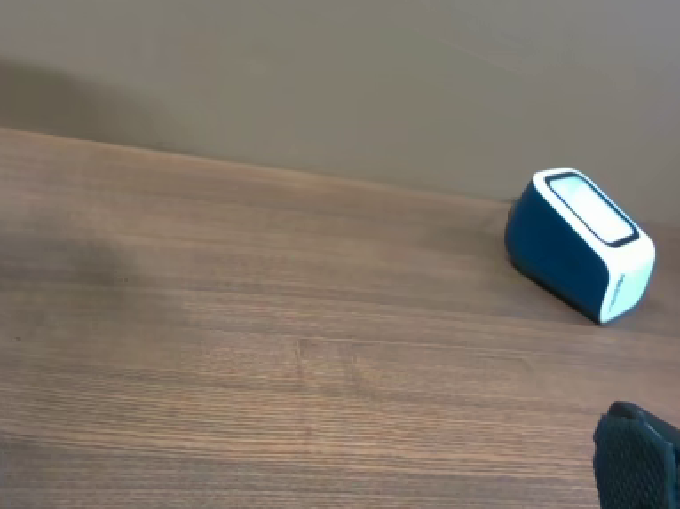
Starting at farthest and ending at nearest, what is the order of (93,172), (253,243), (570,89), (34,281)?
(570,89), (93,172), (253,243), (34,281)

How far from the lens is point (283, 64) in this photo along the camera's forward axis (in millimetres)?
566

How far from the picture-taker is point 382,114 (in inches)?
24.05

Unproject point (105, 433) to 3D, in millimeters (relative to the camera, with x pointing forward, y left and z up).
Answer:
(289, 120, -92)

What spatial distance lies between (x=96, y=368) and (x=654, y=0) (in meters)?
0.613

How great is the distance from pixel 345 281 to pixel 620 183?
41.9cm

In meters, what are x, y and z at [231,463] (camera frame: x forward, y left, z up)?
(0.294, 0.056, -0.107)

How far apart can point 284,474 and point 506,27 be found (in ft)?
1.581

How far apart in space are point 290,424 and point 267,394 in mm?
24

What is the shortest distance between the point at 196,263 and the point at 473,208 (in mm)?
340

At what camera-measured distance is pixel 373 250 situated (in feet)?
1.697

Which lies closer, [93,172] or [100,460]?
[100,460]

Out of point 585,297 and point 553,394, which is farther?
point 585,297

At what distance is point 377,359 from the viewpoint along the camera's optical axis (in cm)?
39.5

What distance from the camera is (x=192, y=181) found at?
21.57 inches

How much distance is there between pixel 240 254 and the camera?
0.462 m

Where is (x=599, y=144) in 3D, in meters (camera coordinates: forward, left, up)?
(0.671, -0.292, 0.125)

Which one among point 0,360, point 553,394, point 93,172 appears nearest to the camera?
point 0,360

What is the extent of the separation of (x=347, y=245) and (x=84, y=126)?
0.300m

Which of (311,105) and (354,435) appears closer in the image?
(354,435)

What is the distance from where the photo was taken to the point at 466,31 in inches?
22.64

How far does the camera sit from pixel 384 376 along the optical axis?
0.381 metres

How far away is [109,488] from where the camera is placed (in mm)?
265
